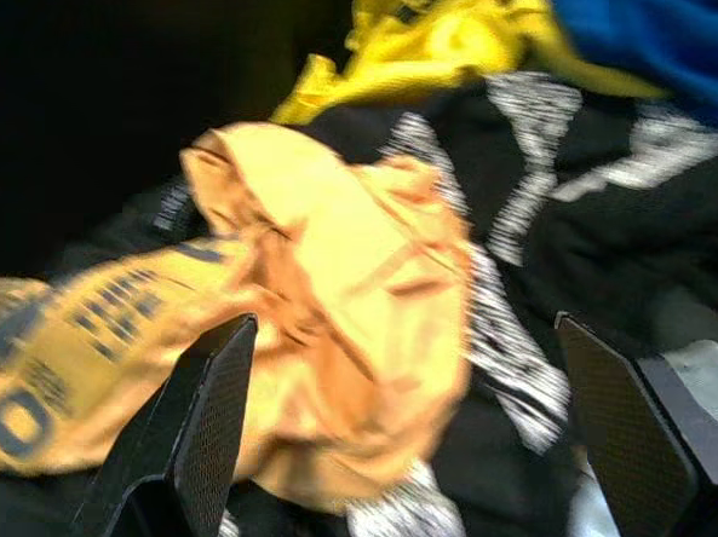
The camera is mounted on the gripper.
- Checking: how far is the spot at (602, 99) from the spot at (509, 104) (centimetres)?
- It comes to 3.9 cm.
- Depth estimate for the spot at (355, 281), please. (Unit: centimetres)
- Maybe 16.8 cm.
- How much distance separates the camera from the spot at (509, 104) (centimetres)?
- Maybe 21.9 cm.
